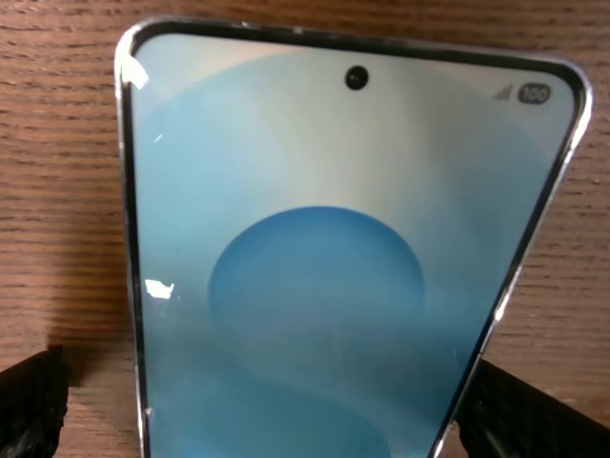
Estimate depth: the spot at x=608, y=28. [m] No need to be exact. About 0.07 m
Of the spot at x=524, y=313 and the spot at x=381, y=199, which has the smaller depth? The spot at x=381, y=199
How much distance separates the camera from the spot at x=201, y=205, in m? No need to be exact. About 0.07 m
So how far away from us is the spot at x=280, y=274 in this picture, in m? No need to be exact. About 0.08 m
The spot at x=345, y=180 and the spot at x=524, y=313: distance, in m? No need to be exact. About 0.05 m
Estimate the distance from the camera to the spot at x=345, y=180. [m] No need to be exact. About 0.07 m
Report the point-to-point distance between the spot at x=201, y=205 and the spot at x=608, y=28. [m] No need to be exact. About 0.07 m
